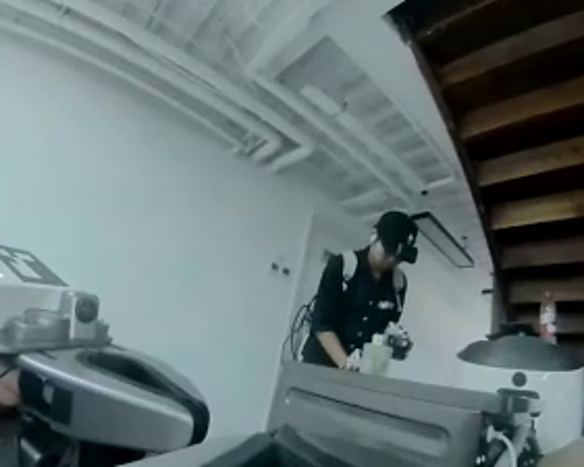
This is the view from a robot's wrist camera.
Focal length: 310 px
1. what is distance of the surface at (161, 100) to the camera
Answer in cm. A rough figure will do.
209cm
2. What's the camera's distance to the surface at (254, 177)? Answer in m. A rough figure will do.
2.44m
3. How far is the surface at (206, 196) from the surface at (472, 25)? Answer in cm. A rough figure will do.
184cm
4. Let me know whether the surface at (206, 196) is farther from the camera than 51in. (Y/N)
Y
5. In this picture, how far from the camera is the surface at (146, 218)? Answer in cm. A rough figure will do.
187cm
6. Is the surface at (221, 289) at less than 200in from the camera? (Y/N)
Y
